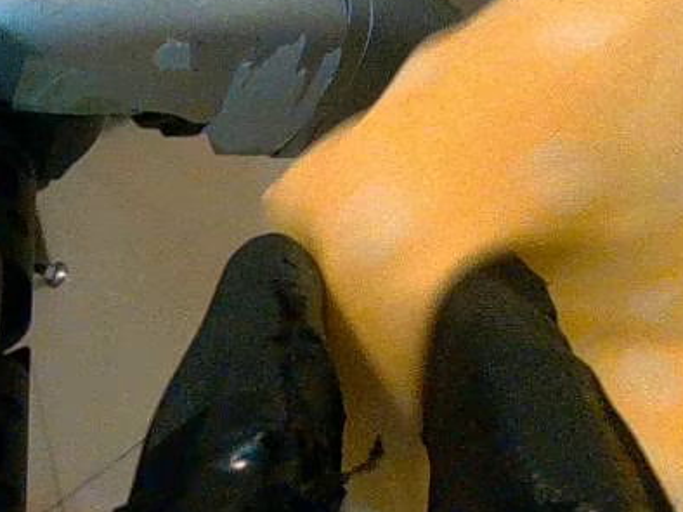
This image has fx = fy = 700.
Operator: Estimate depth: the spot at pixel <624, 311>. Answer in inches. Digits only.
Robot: 3.9
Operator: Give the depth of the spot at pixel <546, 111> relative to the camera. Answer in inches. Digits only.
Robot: 3.5
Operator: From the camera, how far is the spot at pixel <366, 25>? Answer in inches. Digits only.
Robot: 10.7
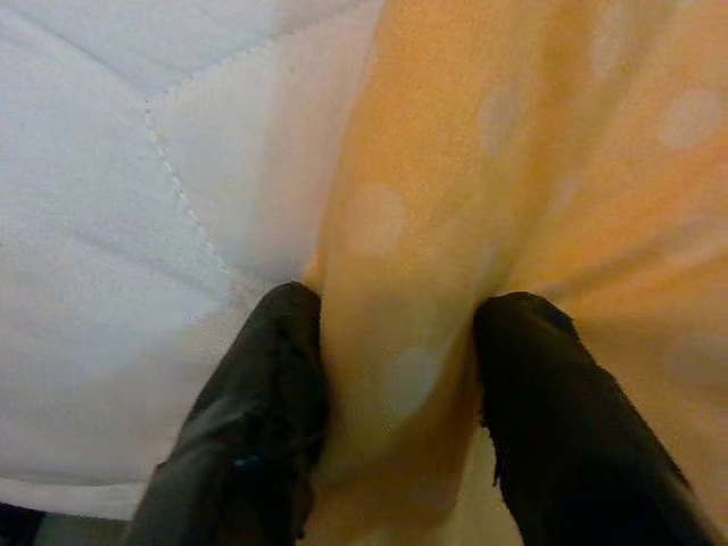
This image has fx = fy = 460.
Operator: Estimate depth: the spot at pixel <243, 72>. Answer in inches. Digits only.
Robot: 3.2
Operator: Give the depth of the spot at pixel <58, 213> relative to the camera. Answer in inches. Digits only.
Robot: 3.4
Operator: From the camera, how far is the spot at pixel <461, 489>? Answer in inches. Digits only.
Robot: 3.5
